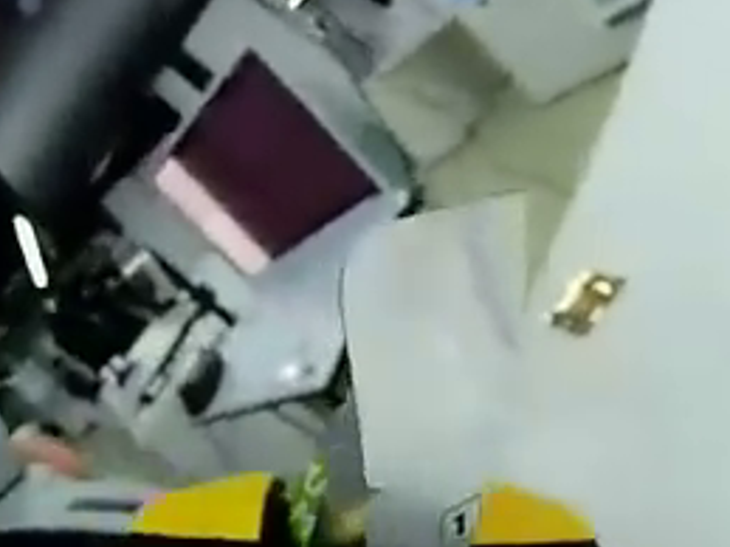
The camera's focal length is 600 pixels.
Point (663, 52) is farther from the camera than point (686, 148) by 6 inches.
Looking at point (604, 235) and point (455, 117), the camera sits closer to point (604, 235).
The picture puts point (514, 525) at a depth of 4 inches.
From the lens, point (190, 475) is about 64 inches away.
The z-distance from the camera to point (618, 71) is 98 inches.
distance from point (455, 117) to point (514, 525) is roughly 141 inches
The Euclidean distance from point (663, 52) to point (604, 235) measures 13 inches.
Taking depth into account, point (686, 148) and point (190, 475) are 61 inches apart.
